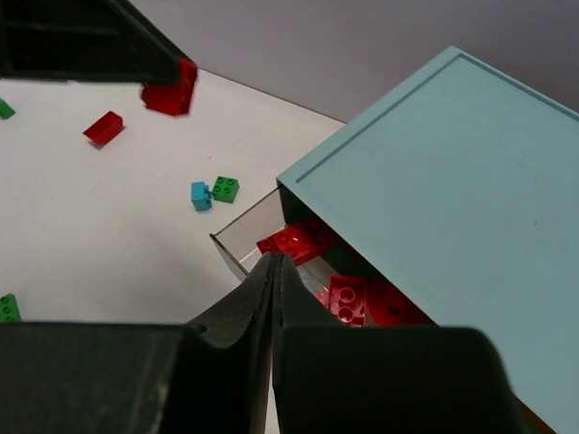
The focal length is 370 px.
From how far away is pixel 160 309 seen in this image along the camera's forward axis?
0.49 m

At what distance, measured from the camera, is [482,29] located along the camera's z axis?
40.5cm

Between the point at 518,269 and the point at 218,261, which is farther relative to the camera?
the point at 218,261

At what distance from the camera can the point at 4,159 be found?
645 millimetres

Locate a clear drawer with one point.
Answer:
(238,236)

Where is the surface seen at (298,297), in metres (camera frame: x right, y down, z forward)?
(0.003, 0.021, 0.098)

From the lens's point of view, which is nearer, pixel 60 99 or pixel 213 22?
pixel 213 22

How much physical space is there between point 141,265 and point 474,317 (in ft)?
1.44

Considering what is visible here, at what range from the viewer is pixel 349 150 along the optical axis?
1.026 ft

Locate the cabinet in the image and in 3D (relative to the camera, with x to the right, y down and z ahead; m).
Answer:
(463, 177), at (0.139, -0.031, 0.294)

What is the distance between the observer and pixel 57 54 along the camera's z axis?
0.621 feet

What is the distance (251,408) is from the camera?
0.06m

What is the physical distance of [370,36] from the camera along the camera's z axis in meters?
0.48

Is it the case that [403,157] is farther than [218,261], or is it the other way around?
[218,261]

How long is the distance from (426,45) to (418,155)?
0.23 metres

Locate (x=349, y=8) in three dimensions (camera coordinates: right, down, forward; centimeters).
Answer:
(7.6, -26.4, 46.8)

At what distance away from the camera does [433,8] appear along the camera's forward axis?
414 mm

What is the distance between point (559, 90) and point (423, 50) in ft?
0.52

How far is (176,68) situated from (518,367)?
267 mm
